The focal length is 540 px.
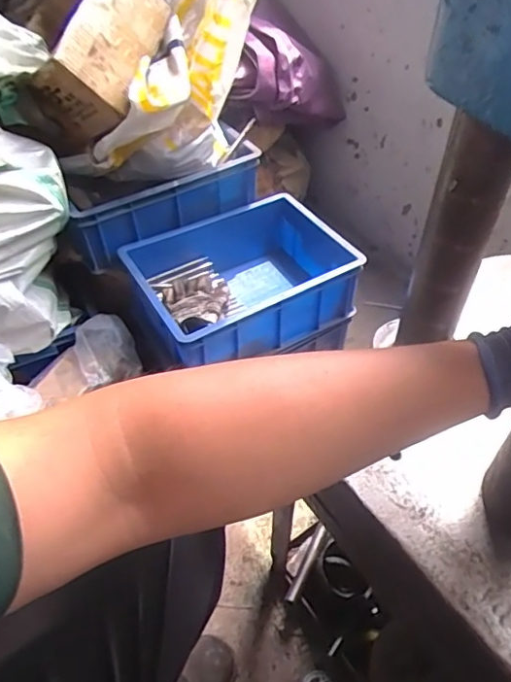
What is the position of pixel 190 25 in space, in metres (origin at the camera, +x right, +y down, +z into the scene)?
(-0.118, -0.583, 0.984)

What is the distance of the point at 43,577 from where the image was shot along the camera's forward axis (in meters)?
0.294

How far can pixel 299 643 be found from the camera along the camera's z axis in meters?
0.839

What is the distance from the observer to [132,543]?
0.331 m

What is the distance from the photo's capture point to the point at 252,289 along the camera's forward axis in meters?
1.195

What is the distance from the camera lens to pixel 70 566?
12.01 inches

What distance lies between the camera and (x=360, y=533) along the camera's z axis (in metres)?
0.587

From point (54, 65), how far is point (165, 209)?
0.307m

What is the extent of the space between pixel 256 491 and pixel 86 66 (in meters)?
0.843

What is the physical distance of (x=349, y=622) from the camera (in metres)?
0.841

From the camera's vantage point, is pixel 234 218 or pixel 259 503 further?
pixel 234 218

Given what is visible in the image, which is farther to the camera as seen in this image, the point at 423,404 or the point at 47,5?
the point at 47,5

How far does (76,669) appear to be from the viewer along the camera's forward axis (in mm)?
438

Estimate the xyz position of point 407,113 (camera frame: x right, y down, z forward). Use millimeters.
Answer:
(350, -524, 1202)

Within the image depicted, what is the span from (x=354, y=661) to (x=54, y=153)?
983mm

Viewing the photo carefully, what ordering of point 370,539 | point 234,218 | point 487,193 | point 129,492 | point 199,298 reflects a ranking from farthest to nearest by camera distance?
point 234,218 > point 199,298 > point 370,539 > point 487,193 > point 129,492

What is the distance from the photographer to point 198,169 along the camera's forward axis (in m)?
1.072

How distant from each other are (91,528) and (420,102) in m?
1.156

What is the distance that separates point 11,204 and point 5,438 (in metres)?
0.712

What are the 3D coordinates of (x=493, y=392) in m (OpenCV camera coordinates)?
(0.159, 0.035, 0.353)

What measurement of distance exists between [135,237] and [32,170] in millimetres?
226

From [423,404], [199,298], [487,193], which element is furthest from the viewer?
[199,298]

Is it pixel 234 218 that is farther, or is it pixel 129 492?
pixel 234 218
